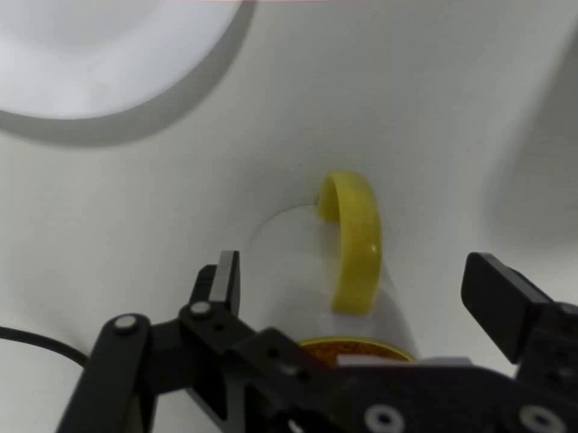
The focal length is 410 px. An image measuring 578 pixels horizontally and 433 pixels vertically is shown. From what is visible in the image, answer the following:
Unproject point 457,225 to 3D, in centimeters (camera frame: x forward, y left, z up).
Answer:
(24.0, -9.6, -0.5)

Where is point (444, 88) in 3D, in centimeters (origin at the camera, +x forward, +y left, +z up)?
(19.8, -7.3, 6.0)

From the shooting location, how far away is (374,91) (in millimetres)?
197

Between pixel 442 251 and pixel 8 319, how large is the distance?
284 mm

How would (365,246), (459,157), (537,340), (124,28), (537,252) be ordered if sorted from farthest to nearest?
(537,252), (459,157), (124,28), (365,246), (537,340)

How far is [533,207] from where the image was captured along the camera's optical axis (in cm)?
23.5

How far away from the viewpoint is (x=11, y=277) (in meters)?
0.250

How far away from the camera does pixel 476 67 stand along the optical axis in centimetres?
19.3

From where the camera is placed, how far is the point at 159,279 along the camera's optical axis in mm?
254

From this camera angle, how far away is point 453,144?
8.38 inches

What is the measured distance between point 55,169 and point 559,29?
0.249m

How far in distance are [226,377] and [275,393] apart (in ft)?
0.068

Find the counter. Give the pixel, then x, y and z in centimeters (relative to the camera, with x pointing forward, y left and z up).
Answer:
[99, 240], at (23.7, 11.1, -1.4)

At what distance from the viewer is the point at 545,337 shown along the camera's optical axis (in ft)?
0.331

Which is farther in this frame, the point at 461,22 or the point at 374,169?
the point at 374,169

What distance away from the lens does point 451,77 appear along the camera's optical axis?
195 mm

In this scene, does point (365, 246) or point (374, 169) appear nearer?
point (365, 246)

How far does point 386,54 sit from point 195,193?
11.7 cm
